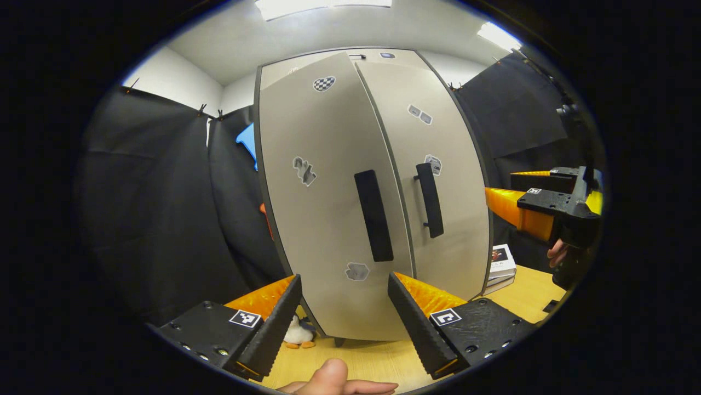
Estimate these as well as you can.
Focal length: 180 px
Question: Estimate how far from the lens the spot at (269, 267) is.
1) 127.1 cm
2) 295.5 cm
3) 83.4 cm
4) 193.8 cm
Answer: 3) 83.4 cm

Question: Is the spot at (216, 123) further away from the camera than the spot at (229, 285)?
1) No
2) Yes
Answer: 2) Yes

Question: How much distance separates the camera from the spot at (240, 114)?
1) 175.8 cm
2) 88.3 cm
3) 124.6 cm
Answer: 2) 88.3 cm

